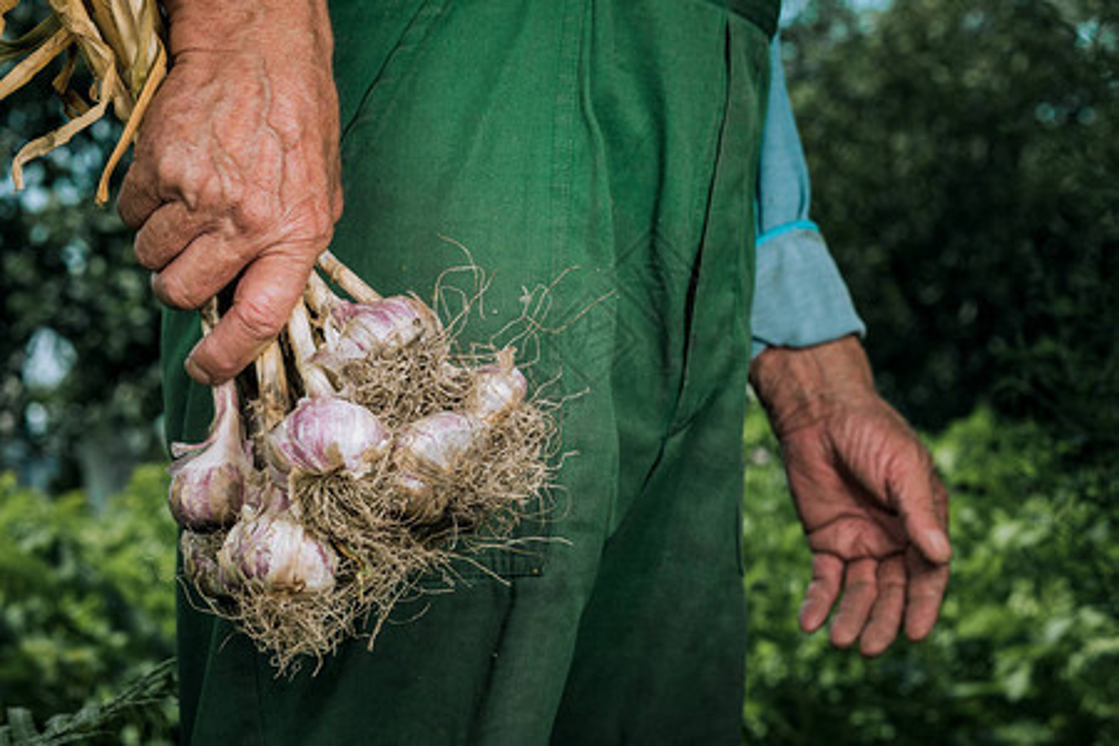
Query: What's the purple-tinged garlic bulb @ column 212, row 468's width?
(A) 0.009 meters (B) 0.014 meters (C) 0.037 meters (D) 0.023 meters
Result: (C)
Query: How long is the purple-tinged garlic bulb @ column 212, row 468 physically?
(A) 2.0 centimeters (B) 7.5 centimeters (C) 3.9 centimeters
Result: (B)
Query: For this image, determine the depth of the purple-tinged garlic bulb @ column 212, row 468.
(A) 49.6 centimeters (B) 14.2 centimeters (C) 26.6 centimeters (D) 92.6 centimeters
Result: (D)
